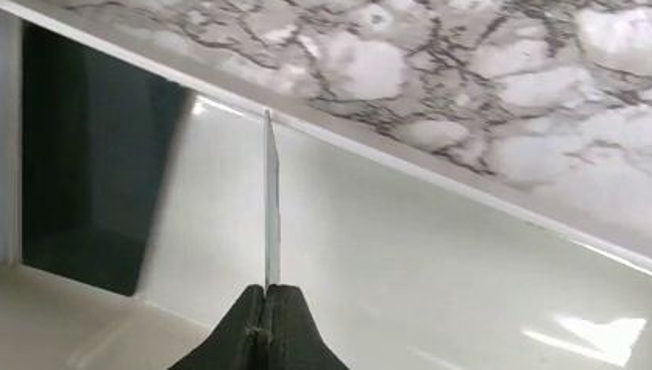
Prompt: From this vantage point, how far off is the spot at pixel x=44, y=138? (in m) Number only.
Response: 0.247

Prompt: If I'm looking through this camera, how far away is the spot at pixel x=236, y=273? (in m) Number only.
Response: 0.253

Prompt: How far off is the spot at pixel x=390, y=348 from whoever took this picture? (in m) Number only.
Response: 0.256

